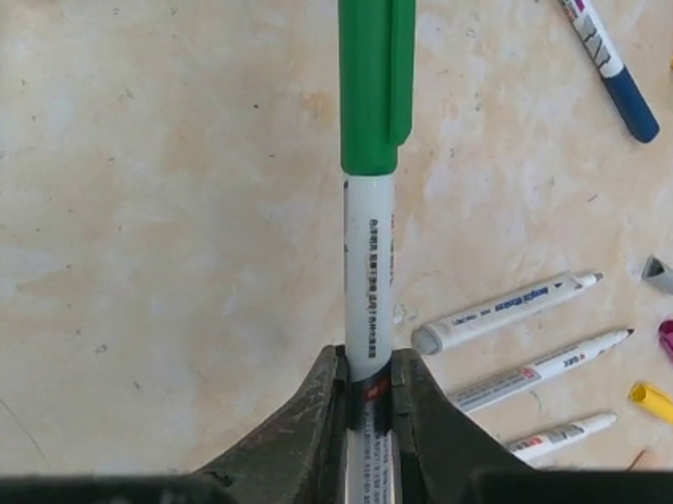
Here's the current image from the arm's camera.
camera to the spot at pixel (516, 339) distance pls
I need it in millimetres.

I'd say 284 mm.

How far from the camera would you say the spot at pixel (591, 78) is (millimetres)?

That's 279 mm.

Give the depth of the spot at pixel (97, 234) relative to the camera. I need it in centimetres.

It's roughly 19.1 cm from the lens.

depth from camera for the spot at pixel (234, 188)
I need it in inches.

I'd estimate 8.2 in.

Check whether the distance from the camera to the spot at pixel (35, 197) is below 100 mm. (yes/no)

no

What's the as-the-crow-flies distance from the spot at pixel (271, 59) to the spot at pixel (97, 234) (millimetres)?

Straight line: 78 mm.

